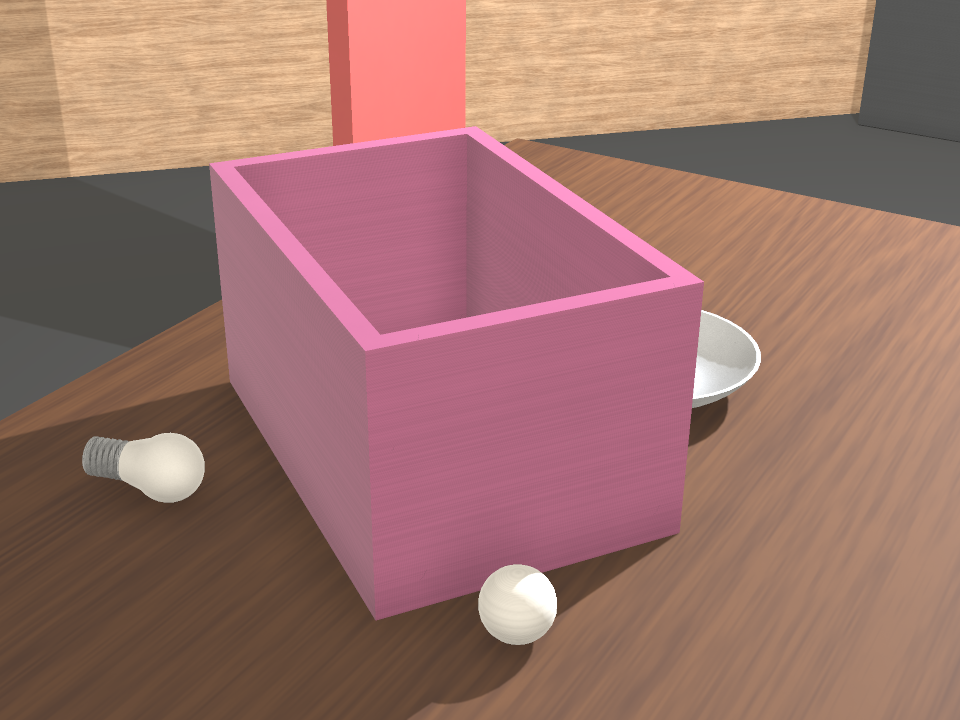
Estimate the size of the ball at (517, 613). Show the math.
True span ≈ 4.2 cm
Edge pixels: (517, 564), (517, 644)
Span in the image = 644 − 564 = 80 px
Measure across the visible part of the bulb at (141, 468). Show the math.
True span ≈ 8.0 cm
Edge pixels: (83, 468), (204, 468)
Span in the image = 204 − 83 = 121 px
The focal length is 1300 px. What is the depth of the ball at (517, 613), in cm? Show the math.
Distance = focal length × true span / span in the image = 1300 × 4.2 / 80 = 68.2 cm
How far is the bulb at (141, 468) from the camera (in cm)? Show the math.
Distance = focal length × true span / span in the image = 1300 × 8.0 / 121 = 86.0 cm
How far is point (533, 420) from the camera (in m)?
0.711
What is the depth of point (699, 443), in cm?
89.2
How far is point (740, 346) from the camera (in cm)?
97.1
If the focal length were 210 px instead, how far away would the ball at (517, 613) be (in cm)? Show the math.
Distance = focal length × true span / span in the image = 210 × 4.2 / 80 = 11.0 cm
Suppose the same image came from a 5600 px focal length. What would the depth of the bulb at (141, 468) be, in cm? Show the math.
Distance = focal length × true span / span in the image = 5600 × 8.0 / 121 = 370.2 cm
